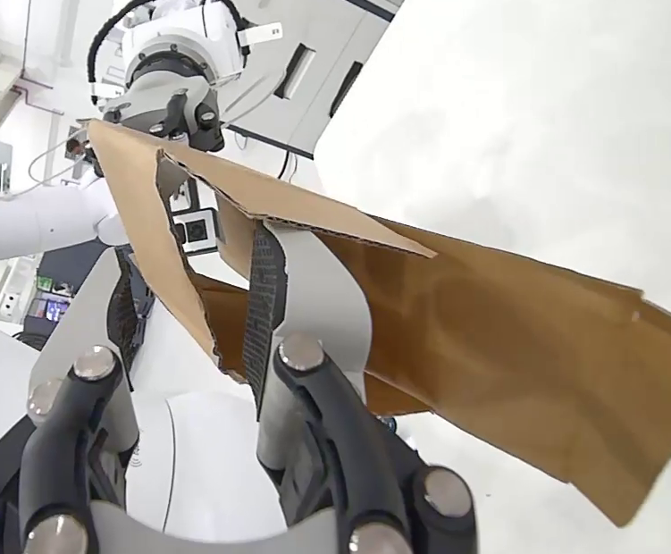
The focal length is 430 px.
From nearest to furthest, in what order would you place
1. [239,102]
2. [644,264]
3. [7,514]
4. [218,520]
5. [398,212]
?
[7,514] → [644,264] → [218,520] → [398,212] → [239,102]

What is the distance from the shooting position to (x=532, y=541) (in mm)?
319

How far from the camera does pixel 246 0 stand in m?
0.786

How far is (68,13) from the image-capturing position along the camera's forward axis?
17.605 ft

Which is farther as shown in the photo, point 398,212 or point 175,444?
point 398,212

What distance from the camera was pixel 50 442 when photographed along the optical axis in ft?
0.202

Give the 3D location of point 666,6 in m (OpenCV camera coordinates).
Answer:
(0.232, -0.189, 0.332)

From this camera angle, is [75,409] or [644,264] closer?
[75,409]

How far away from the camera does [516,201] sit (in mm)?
401

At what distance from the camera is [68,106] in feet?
19.755

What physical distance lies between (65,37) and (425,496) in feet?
25.145

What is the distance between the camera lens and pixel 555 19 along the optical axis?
0.411 m

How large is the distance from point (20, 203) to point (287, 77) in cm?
63.5

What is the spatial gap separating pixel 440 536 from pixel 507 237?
36.1 centimetres

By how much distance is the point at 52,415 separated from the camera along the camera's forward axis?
0.218 feet

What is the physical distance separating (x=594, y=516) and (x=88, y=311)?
12.81 inches

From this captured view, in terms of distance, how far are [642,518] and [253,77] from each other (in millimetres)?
905

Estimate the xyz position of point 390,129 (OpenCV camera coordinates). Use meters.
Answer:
(0.068, -0.189, 0.580)

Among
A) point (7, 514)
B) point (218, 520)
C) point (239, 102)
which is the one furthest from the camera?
point (239, 102)

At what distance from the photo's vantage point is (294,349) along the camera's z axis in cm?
8.3

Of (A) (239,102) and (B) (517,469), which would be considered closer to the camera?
(B) (517,469)

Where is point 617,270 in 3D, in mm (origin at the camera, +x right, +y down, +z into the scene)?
(183, -4, 323)

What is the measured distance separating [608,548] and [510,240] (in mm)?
221
